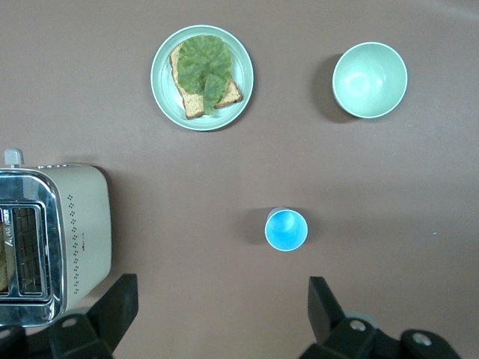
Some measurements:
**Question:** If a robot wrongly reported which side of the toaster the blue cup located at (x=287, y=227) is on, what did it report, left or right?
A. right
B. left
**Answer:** B

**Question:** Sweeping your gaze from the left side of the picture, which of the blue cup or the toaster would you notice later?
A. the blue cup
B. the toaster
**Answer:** A

